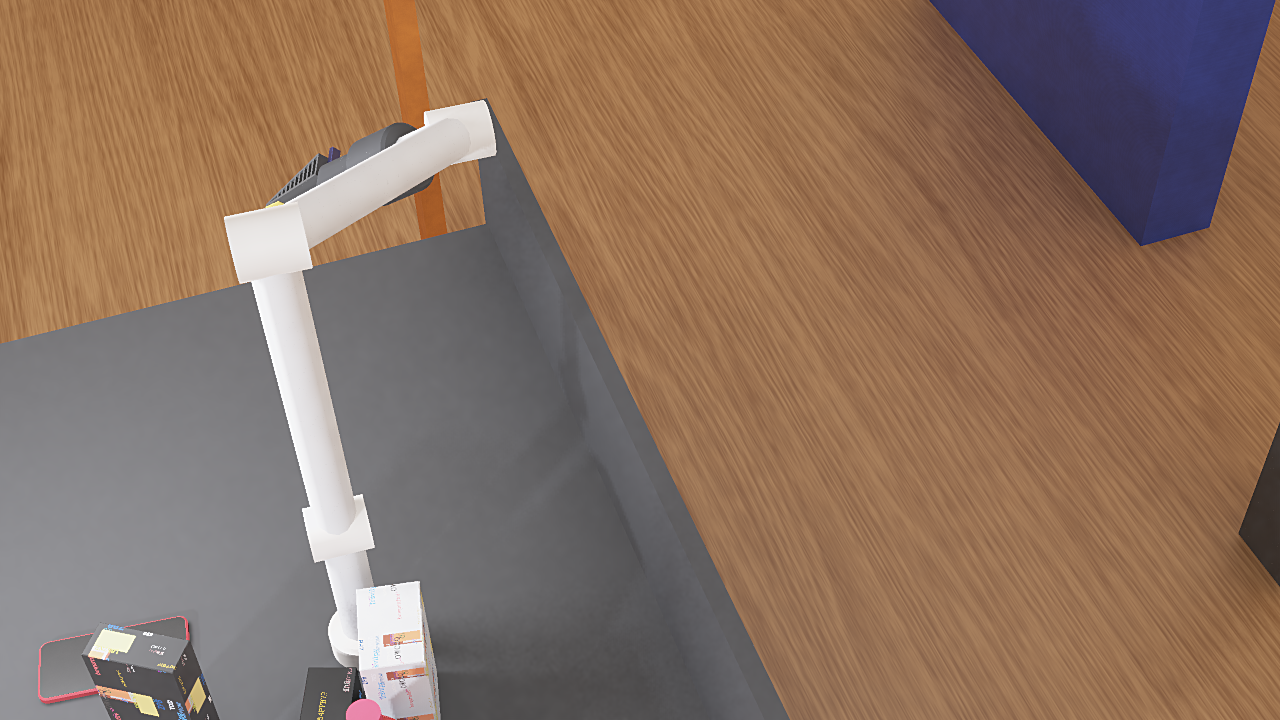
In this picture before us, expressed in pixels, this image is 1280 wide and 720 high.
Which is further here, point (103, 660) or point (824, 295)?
point (824, 295)

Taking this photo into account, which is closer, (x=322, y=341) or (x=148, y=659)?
(x=148, y=659)

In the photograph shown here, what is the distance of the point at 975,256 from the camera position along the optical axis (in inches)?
116.59

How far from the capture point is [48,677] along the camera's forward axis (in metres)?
1.658

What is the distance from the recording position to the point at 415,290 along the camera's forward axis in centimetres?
205.2

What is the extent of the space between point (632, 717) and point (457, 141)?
57.9 cm

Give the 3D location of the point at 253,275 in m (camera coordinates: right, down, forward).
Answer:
(-0.294, -0.064, 1.267)

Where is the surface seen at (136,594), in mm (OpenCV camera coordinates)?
(-525, 245, 1737)

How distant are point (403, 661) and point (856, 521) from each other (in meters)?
1.189

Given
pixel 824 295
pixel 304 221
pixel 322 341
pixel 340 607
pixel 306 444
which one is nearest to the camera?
pixel 304 221

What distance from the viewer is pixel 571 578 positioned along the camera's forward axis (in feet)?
5.702

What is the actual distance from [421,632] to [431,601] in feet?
0.688

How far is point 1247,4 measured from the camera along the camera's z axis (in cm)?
263.7

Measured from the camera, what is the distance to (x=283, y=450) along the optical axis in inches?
73.73

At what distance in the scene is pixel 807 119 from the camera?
325.0cm

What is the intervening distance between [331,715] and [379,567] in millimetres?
211

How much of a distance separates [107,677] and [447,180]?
1780mm

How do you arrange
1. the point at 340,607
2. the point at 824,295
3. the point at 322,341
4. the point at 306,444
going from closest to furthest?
the point at 306,444 < the point at 340,607 < the point at 322,341 < the point at 824,295

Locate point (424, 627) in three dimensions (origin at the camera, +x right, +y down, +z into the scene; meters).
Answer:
(-0.200, 0.248, 1.546)

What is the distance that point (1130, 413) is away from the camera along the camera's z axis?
105.90 inches

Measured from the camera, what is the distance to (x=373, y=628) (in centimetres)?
151.7

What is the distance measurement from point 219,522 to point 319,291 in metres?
0.368
